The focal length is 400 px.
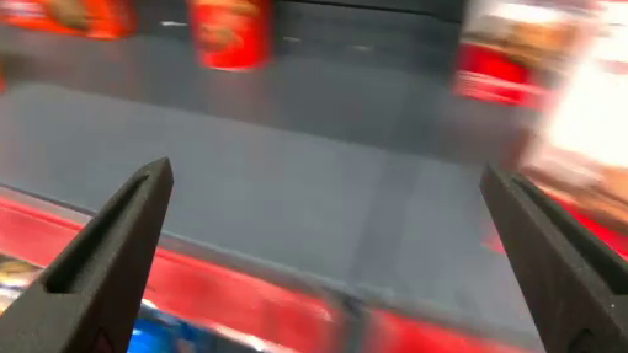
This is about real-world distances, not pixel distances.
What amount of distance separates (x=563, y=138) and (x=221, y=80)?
318 millimetres

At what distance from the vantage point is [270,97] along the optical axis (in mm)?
401

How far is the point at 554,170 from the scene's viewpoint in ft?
0.805

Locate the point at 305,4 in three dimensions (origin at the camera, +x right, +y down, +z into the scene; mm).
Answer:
(-9, -193, 457)

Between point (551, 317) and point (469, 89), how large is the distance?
35.9cm

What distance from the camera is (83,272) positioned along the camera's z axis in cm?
8.2

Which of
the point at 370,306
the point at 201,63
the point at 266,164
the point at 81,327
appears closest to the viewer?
the point at 81,327

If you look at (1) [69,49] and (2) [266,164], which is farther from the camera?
(1) [69,49]

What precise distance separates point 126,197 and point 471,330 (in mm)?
195

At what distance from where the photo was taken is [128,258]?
0.090m

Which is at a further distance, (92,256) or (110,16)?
(110,16)

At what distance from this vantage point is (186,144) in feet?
1.099

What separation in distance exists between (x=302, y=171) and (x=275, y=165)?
0.022m

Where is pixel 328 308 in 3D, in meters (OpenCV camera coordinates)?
(0.008, 0.077, 0.234)

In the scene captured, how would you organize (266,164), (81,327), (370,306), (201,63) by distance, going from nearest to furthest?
(81,327) → (370,306) → (266,164) → (201,63)

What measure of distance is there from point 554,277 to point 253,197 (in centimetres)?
21.9

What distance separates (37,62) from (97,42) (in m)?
0.072

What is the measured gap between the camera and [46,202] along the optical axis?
0.918ft

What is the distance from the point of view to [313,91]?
0.414 m

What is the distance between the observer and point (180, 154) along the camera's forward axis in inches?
12.74

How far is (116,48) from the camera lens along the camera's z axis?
1.525 feet

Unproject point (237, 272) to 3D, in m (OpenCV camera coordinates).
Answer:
(-0.047, 0.058, 0.243)

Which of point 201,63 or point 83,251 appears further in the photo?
point 201,63
